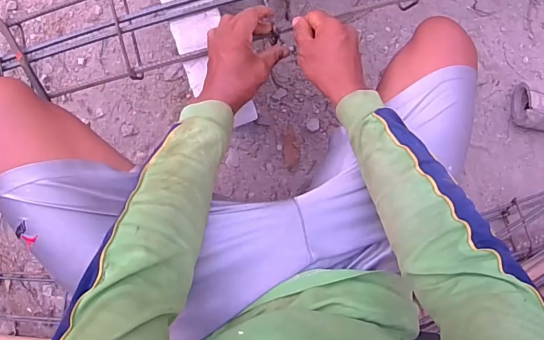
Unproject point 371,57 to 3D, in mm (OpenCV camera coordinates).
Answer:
(192, -206, 767)

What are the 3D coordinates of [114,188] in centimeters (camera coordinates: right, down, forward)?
(-16.3, 2.4, 42.5)

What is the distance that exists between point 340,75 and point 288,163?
325 mm

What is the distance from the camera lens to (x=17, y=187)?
390mm

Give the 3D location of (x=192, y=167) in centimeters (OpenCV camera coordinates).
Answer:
(-8.1, -0.2, 42.6)

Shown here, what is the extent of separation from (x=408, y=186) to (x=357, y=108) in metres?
0.104

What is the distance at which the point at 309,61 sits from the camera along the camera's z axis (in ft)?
1.594

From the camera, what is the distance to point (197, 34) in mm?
561

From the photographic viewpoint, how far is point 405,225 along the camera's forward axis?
413 mm

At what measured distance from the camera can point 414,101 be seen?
0.508 m

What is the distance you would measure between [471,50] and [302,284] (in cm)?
38.3

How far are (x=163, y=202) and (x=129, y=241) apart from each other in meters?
0.058

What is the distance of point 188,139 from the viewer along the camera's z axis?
0.433 metres

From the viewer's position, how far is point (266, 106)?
0.747 metres

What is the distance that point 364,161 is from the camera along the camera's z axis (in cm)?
45.9

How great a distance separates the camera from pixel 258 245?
48.5cm
